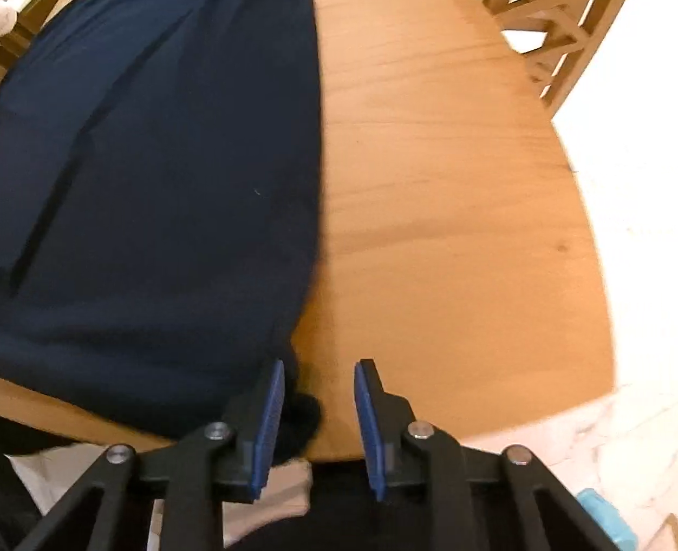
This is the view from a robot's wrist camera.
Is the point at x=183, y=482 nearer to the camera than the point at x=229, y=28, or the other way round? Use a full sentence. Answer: From the camera's viewpoint, the closer of the point at x=229, y=28 and the point at x=183, y=482 is the point at x=183, y=482.
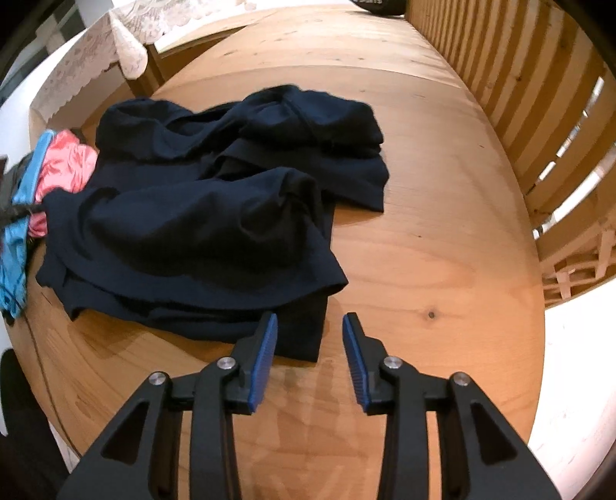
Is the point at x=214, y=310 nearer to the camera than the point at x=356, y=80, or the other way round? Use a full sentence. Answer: From the camera's viewpoint, the closer of the point at x=356, y=80 and the point at x=214, y=310 is the point at x=214, y=310.
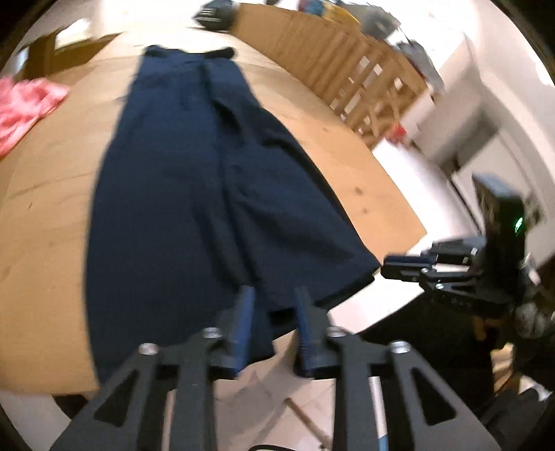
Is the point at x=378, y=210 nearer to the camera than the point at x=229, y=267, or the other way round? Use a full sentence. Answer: From the camera's viewpoint, the closer of the point at x=229, y=267 and the point at x=378, y=210 is the point at x=229, y=267.
